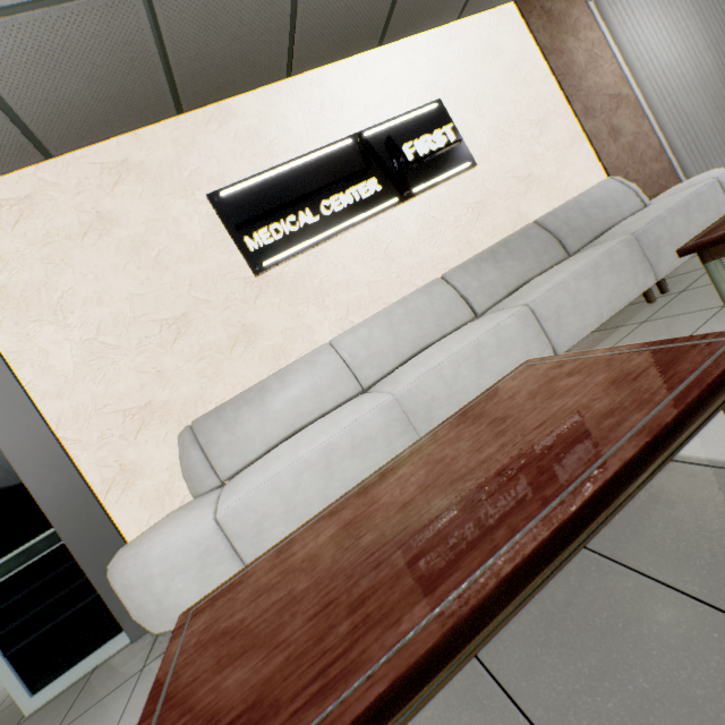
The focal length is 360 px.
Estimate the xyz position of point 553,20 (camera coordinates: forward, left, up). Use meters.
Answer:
(4.14, -2.18, 3.90)

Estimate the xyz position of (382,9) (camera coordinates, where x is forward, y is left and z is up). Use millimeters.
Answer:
(3086, -169, 3004)

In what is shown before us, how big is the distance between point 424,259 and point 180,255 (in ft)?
6.87

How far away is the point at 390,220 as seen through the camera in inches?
132

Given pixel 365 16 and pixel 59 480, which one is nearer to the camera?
pixel 59 480

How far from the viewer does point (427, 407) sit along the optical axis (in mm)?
2291

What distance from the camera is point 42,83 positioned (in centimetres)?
218

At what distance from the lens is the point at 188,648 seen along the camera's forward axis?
931 mm

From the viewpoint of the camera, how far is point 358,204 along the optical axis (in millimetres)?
3238

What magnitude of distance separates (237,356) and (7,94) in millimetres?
2026

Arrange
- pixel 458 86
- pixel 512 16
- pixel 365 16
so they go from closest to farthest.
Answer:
pixel 365 16 < pixel 458 86 < pixel 512 16

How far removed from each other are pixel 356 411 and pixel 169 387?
151 centimetres

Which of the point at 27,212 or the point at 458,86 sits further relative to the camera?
the point at 458,86

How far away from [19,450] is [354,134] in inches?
141

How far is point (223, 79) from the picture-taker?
9.37 ft

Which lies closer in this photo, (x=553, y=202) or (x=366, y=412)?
(x=366, y=412)

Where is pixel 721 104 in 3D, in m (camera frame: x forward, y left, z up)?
(4.60, -4.55, 3.27)

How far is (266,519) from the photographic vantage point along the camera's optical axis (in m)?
1.98

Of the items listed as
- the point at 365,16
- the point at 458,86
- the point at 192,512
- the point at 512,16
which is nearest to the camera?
the point at 192,512

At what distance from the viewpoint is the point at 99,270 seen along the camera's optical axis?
270cm

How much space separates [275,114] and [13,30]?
5.65ft

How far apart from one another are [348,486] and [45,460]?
2.11m

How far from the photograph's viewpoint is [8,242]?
256 cm
